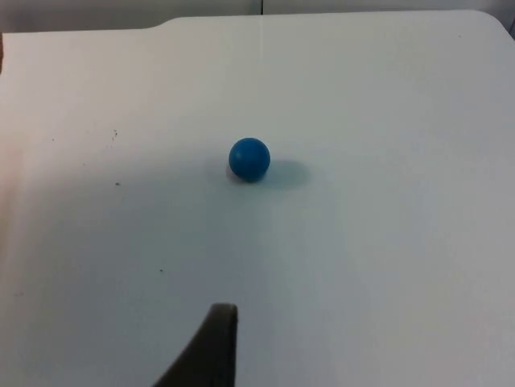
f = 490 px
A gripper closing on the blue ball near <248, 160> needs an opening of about 4.0 centimeters.
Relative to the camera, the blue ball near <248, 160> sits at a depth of 46.6 centimeters.
